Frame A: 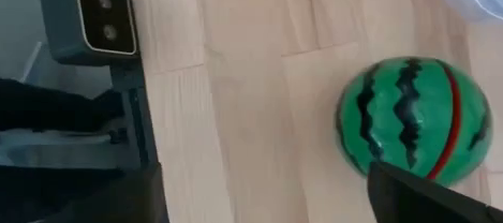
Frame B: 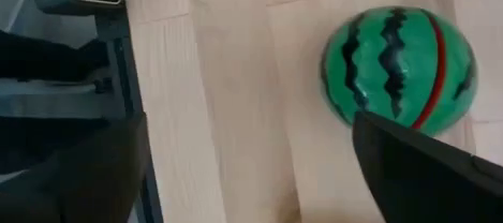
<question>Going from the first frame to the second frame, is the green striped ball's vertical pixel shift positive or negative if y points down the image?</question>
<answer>Negative</answer>
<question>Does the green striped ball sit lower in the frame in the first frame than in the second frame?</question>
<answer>Yes</answer>
